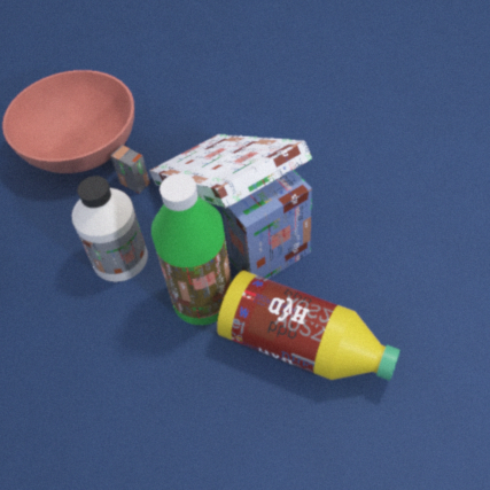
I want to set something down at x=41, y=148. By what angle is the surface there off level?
37 deg
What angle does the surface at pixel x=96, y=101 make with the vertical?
37 deg
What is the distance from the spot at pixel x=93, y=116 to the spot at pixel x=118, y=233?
26 cm
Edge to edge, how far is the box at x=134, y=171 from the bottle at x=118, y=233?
6 cm
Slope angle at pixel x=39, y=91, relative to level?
77 deg
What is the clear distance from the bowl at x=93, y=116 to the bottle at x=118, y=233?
8 cm
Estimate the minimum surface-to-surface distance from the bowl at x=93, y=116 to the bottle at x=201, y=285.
17 cm
